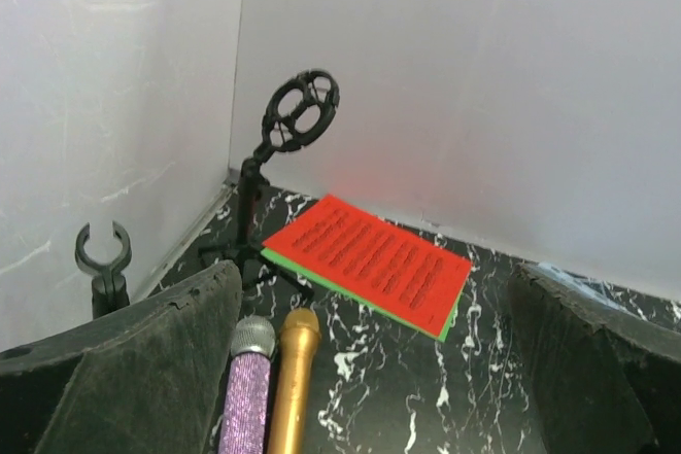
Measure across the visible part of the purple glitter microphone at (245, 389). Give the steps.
Actual span ~ 3.9 cm
Edges: (227, 387), (267, 392)
Span in pixels = sqrt((267 - 227)**2 + (392 - 387)**2) = 40 px
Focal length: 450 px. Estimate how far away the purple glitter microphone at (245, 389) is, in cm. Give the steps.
Distance from the camera = focal length * actual span / span in pixels = 450 * 3.9 / 40 = 43.9 cm
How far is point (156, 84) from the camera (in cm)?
50.1
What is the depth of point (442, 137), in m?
0.77
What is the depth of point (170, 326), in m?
0.10
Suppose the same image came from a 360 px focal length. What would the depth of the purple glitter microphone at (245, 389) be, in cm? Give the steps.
Distance from the camera = focal length * actual span / span in pixels = 360 * 3.9 / 40 = 35.1 cm
